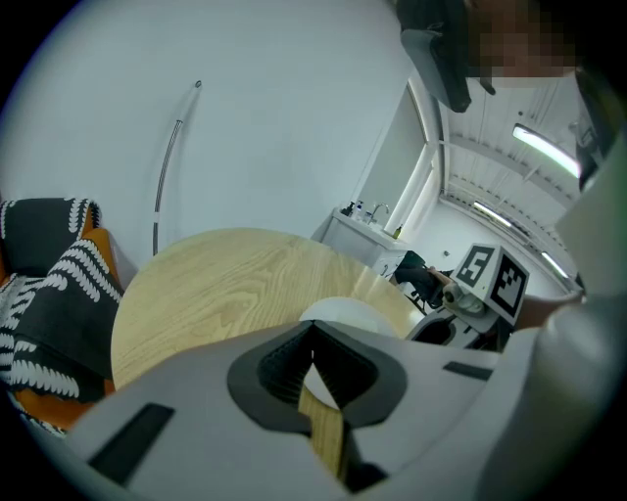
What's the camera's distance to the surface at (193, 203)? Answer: 518 mm
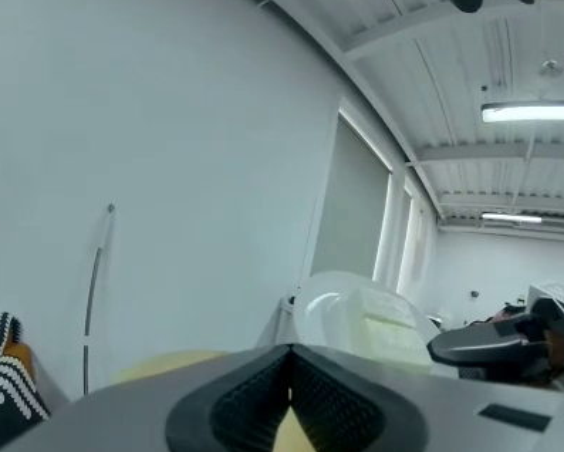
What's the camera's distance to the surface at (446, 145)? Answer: 2034 mm
